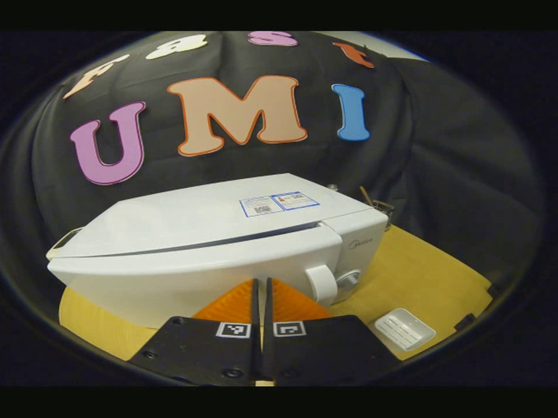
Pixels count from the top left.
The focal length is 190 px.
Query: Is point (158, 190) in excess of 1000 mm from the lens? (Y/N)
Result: N
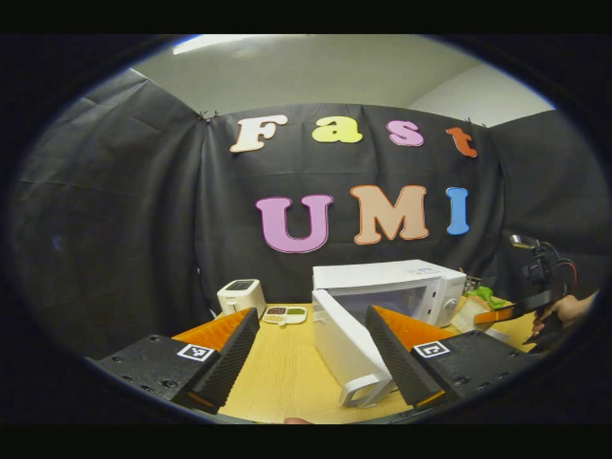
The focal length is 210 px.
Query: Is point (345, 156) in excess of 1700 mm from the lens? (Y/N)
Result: N
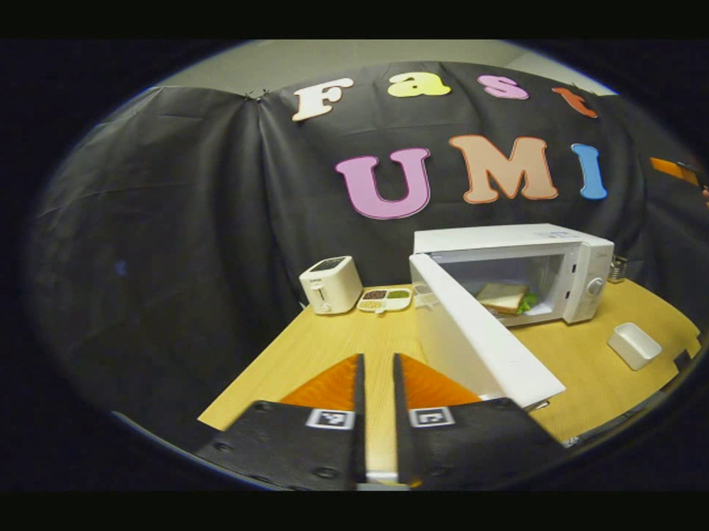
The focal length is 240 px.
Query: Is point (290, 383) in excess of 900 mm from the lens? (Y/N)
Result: N
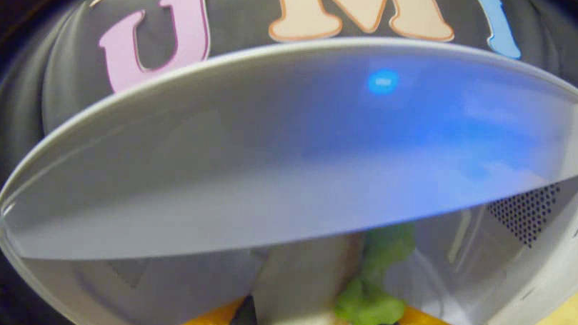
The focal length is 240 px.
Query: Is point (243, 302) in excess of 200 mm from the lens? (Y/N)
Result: N
